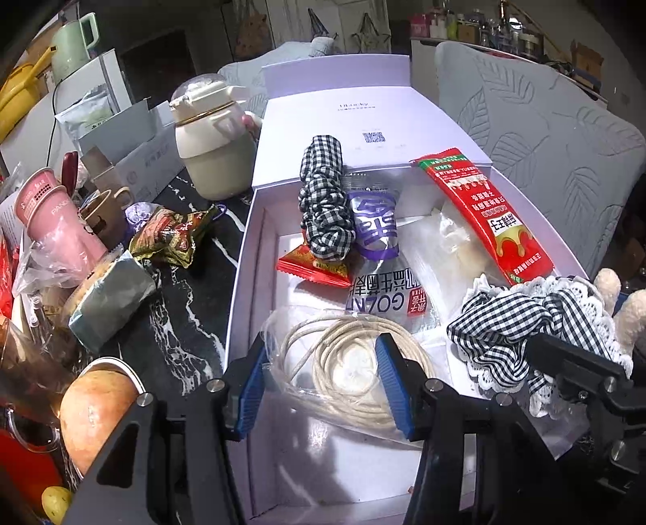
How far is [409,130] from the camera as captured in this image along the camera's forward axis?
0.208 metres

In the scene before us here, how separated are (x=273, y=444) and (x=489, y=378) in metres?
0.127

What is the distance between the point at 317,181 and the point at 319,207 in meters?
0.019

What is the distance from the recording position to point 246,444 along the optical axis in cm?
8.9

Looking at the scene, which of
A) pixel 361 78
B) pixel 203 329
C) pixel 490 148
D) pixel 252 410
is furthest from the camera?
pixel 490 148

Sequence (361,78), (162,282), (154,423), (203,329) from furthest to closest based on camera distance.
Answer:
(361,78)
(162,282)
(203,329)
(154,423)

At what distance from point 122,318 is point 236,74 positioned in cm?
62.5

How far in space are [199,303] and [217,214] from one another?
13.0 cm

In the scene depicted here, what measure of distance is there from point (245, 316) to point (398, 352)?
8.0 centimetres

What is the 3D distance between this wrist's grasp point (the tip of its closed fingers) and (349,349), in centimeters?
1.9

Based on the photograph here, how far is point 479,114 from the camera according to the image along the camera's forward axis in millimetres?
301

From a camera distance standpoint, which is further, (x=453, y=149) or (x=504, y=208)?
(x=453, y=149)

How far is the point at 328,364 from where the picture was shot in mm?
132

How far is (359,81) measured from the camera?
0.286m

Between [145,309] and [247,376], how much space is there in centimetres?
18.8

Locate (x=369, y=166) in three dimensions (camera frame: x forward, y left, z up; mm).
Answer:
(184, -38, 86)

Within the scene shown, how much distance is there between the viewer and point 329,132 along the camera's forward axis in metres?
0.216

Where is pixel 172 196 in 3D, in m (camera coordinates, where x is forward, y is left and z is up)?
(0.349, 0.253, 0.129)

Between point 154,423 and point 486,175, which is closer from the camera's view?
point 154,423

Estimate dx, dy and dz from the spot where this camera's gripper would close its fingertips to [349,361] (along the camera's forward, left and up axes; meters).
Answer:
(0.002, -0.016, -0.014)

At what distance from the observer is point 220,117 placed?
214 mm

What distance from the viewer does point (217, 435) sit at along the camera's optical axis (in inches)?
2.12

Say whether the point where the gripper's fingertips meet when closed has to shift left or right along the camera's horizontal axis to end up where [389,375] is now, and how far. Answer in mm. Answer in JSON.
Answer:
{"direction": "right", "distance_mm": 28}

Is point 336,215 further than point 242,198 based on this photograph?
No

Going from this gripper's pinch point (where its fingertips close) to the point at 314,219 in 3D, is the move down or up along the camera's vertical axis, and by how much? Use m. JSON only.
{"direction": "up", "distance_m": 0.068}

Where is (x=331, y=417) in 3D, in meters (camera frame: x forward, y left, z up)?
(0.114, -0.005, -0.076)

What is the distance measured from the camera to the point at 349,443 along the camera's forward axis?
11.4 centimetres
